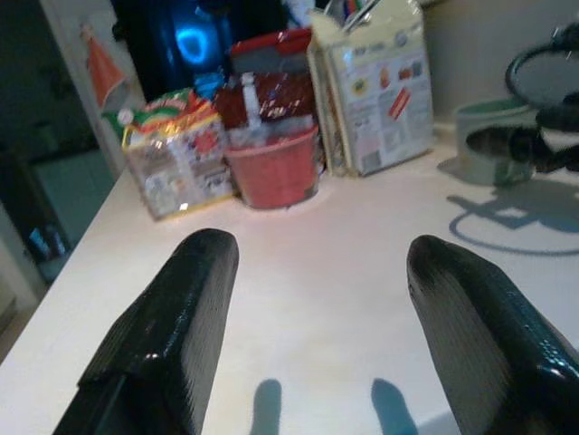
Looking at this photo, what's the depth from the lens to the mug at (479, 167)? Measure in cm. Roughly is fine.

Estimated at 40 cm.

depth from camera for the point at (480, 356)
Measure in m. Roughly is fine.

Maybe 0.07 m.

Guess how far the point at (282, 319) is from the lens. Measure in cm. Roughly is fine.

About 27 cm.

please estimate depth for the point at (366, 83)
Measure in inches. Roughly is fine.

Depth: 19 in.

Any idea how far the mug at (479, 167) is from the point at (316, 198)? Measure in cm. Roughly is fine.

Approximately 20 cm.

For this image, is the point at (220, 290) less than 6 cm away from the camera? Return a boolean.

False

